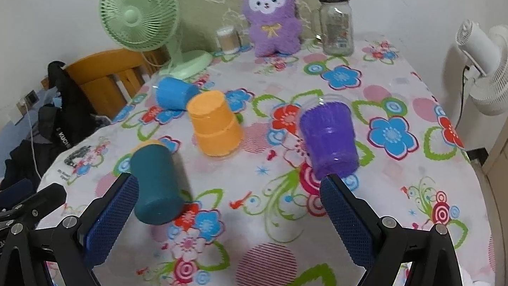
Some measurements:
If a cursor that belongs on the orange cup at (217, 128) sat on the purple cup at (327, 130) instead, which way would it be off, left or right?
Right
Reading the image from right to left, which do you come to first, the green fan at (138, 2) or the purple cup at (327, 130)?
The purple cup
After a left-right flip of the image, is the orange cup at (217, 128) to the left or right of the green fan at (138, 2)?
Left
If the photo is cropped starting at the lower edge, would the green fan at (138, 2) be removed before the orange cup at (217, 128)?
No
